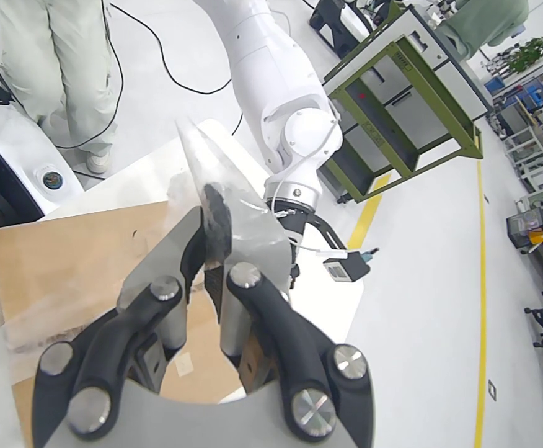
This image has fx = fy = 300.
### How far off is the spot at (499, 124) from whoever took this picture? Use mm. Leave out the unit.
5475

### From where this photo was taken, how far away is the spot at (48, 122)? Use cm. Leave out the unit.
70

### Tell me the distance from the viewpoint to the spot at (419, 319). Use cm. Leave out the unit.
206

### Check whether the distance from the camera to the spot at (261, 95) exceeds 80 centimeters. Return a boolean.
false

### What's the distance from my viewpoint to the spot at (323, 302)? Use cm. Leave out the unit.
70

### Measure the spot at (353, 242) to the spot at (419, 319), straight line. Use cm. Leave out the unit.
69

